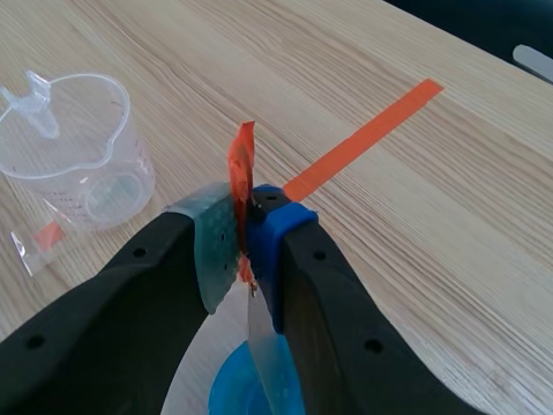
Point 453,372 lies at a distance from the tag at pixel 243,177 of about 207 millimeters.
Point 396,340 lies at a distance from point 110,147 of about 251 millimeters.
Point 96,223 lies at a distance from point 315,24 of about 285 millimeters.
Point 323,39 lies at a distance from point 294,131 of about 120 millimeters.
The camera is separated from the tag at pixel 243,177 by 121 millimeters.
Along the camera's viewing axis, point 96,223 is 335 millimeters out.
From the viewpoint of this photo, point 453,372 is 261 millimeters away.
